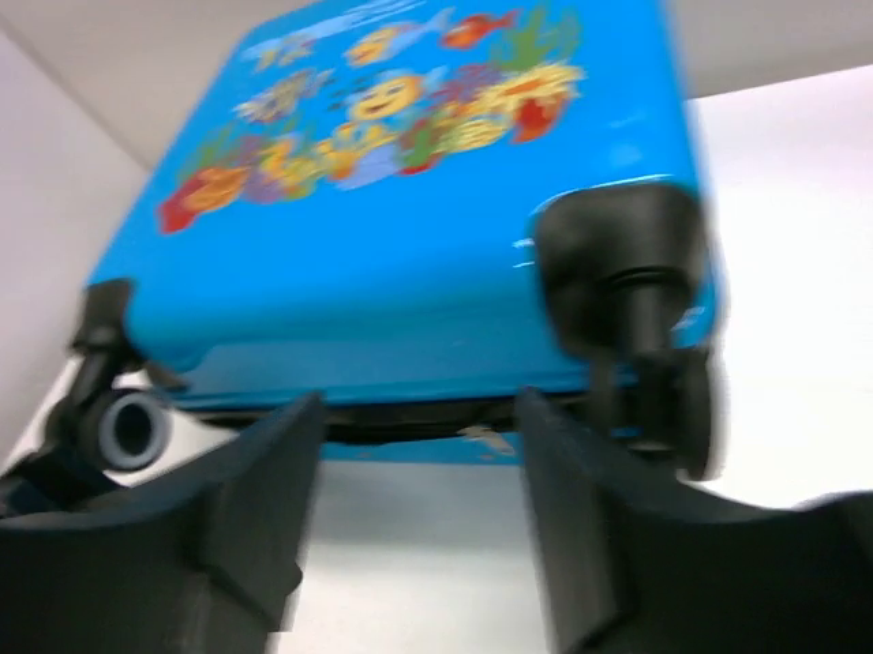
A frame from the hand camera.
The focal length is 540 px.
Placing a thin print of this photo face up on a lightbox and looking down, which side would the wheel @ x=126, y=425 appear on: left or right?
Answer:
left
If the arm was aimed at the wheel @ x=126, y=425 but stopped at the luggage @ x=332, y=237, on which side of its target did it miss, left or right?
Answer:
right
